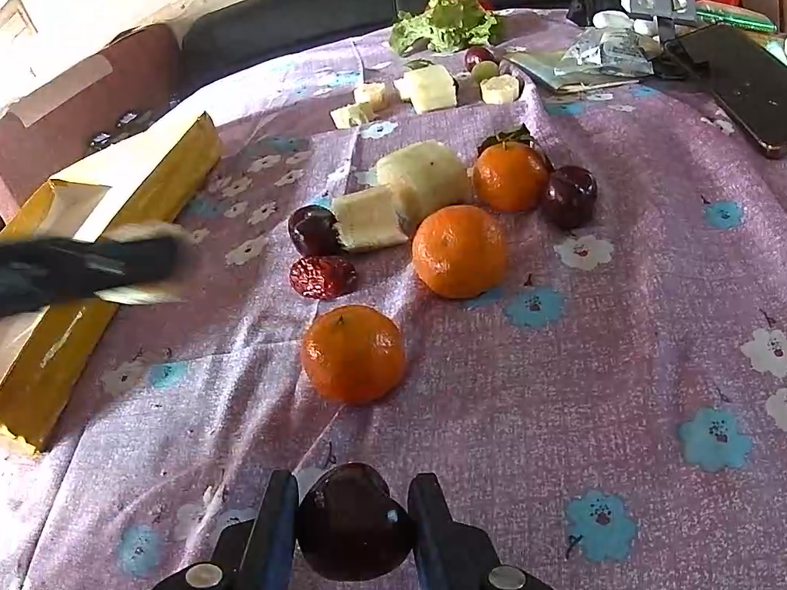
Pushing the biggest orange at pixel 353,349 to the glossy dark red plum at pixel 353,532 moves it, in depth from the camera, closer
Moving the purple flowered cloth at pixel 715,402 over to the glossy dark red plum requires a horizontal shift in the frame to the left.
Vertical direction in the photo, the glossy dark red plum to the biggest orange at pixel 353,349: up.
